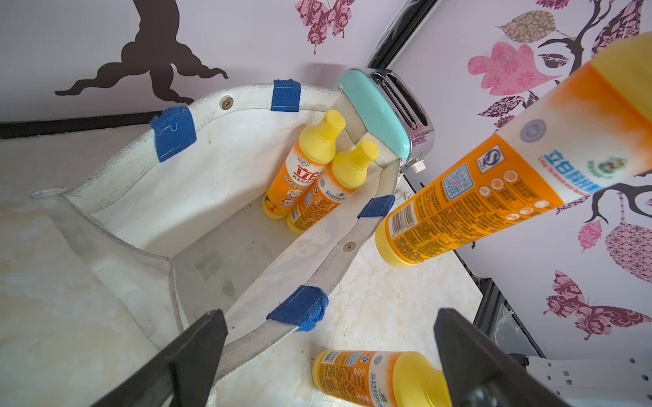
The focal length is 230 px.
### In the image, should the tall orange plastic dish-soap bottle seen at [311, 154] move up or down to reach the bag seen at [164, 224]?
Down

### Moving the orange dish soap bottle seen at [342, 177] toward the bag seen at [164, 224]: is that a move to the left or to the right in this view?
Left

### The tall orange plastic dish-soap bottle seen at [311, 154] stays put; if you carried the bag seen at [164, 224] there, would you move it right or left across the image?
Right

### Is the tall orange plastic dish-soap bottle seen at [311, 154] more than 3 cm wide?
Yes

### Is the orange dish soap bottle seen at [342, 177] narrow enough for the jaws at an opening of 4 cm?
No

